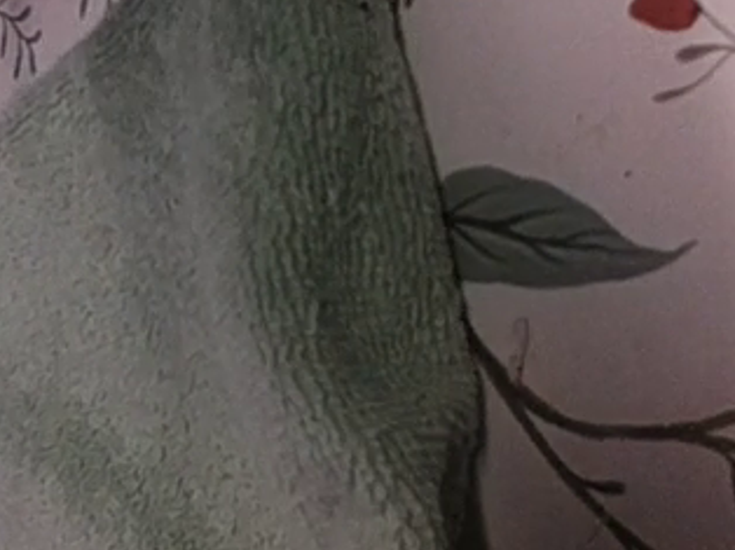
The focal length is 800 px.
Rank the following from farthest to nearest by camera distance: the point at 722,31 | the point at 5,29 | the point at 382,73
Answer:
the point at 5,29 → the point at 382,73 → the point at 722,31

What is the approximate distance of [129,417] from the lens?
0.131 metres

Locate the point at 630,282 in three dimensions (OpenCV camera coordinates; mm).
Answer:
(30, 1, 89)

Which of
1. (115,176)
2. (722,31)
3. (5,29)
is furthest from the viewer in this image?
(5,29)

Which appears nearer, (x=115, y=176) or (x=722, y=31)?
(x=722, y=31)

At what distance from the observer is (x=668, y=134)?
3.37 inches

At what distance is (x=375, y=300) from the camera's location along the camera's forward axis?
100mm

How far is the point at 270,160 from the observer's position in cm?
10.6

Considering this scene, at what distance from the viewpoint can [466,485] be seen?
0.098m

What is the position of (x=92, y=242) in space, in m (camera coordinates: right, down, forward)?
(-0.050, -0.005, 0.138)

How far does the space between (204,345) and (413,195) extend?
0.040 metres

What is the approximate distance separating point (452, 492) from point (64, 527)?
87 millimetres

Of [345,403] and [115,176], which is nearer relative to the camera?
[345,403]

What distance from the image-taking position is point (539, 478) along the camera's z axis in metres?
0.095

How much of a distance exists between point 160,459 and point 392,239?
5.7 centimetres

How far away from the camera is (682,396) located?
0.278 ft

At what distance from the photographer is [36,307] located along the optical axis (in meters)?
0.148

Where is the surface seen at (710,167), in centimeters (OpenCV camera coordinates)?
(3.8, -1.2, 8.3)

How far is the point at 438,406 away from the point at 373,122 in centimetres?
3.7

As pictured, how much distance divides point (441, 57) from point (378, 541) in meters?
0.062

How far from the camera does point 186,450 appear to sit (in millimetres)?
123

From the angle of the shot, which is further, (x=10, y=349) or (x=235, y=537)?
(x=10, y=349)

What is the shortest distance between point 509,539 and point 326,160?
0.054m
